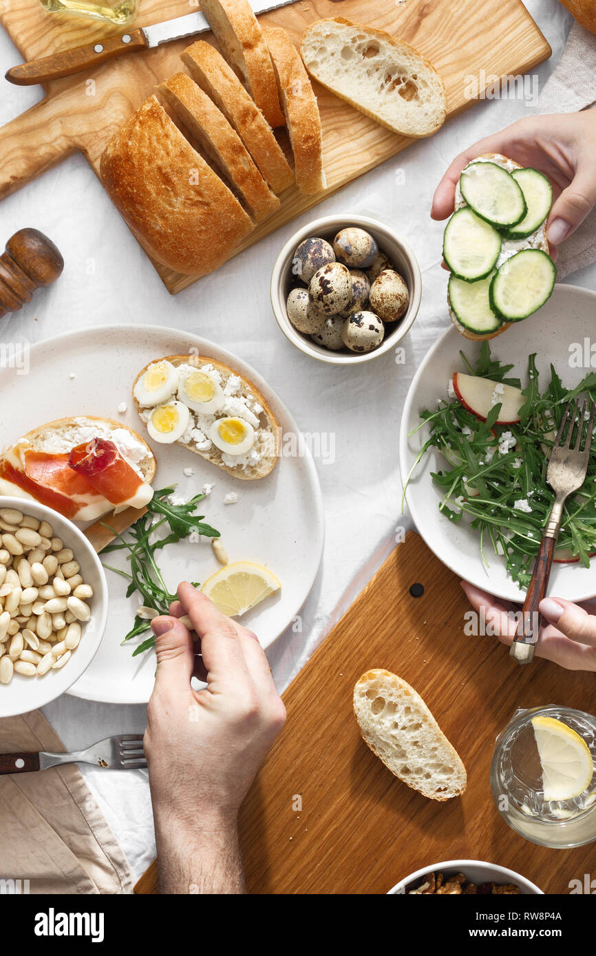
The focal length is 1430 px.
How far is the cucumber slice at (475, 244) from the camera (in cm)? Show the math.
Endpoints: (469, 208), (469, 282)
Real span ≈ 5.0 cm
Apparent span = 282 - 208 = 74 px
Depth = focal length · real span / apparent span = 1430 · 5.0 / 74 = 96.6 cm
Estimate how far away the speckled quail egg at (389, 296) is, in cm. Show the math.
Endpoints: (389, 269), (389, 322)
Real span ≈ 3.7 cm
Apparent span = 322 - 269 = 53 px
Depth = focal length · real span / apparent span = 1430 · 3.7 / 53 = 99.8 cm
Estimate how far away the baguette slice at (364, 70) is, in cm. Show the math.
Endpoints: (307, 28), (446, 116)
Real span ≈ 11.8 cm
Apparent span = √((446 - 307)² + (116 - 28)²) = 165 px
Depth = focal length · real span / apparent span = 1430 · 11.8 / 165 = 102.3 cm
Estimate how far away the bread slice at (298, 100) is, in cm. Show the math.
Endpoints: (281, 28), (317, 192)
Real span ≈ 11.6 cm
Apparent span = √((317 - 281)² + (192 - 28)²) = 168 px
Depth = focal length · real span / apparent span = 1430 · 11.6 / 168 = 98.7 cm
